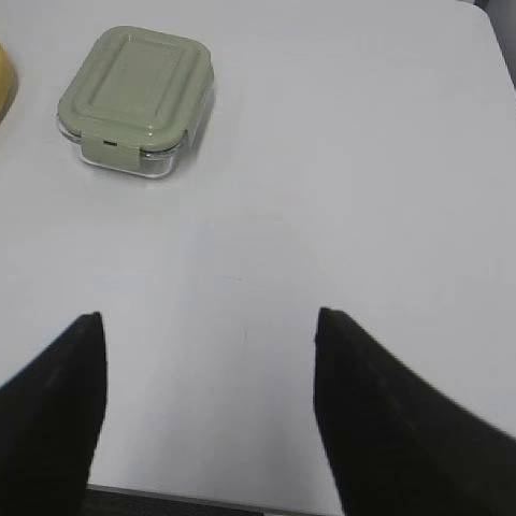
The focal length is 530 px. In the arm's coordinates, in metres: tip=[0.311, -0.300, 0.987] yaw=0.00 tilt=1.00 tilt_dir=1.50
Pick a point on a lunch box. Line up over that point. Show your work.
Lunch box: pixel (137, 97)
Where the gripper would land: (163, 491)
Gap right in the image ≈ -0.034 m
Gap up in the image ≈ 0.280 m
Image right, in the arm's axes = (cos(yaw), sin(yaw)) = (cos(0.00), sin(0.00)) = (1.000, 0.000)
Image up, in the arm's axes = (-sin(yaw), cos(yaw)) = (0.000, 1.000)
Move = gap right × image right + gap up × image up = -0.034 × (1.000, 0.000) + 0.280 × (0.000, 1.000) = (-0.034, 0.280) m
New position = tip + move = (0.311, -0.300) + (-0.034, 0.280) = (0.277, -0.020) m
Distance to move = √((-0.034)² + 0.280²) = 0.282 m
Lined up already (within 0.02 m)? 0.282 ≥ 0.02, so no
